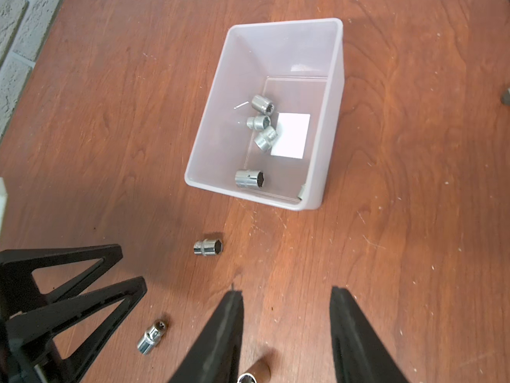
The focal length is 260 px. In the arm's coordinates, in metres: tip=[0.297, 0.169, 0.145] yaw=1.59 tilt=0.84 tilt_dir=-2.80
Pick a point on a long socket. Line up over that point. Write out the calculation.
Long socket: at (253, 377)
Going straight down, the gripper lands at: (343, 274)
Gap right in the picture ≈ -0.071 m
Gap up in the picture ≈ -0.072 m
Picture right, in the arm's axes = (cos(yaw), sin(yaw)) = (cos(1.59), sin(1.59)) = (-0.019, 1.000)
Picture up, in the arm's axes = (-sin(yaw), cos(yaw)) = (-1.000, -0.019)
Move = gap right × picture right + gap up × picture up = -0.071 × (-0.019, 1.000) + (-0.072) × (-1.000, -0.019) = (0.073, -0.070) m
New position = tip + move = (0.297, 0.169) + (0.073, -0.070) = (0.370, 0.099) m
Distance to move = √(0.073² + (-0.070)²) = 0.101 m
Lined up before the move (within 0.02 m)? 0.101 ≥ 0.02, so no
